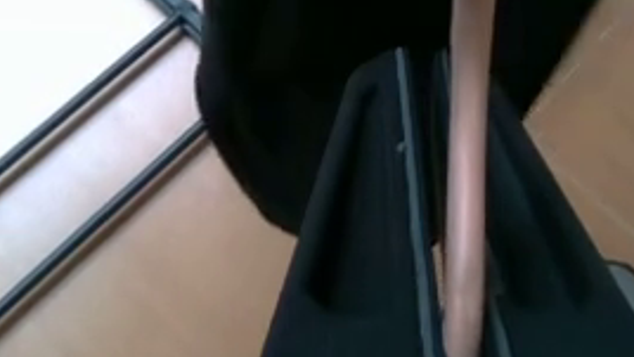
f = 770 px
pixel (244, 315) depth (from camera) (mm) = 1143
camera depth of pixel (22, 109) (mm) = 1216
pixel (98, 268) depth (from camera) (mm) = 1154
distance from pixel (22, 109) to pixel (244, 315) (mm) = 471
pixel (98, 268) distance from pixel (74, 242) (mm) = 51
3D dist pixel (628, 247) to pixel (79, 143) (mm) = 863
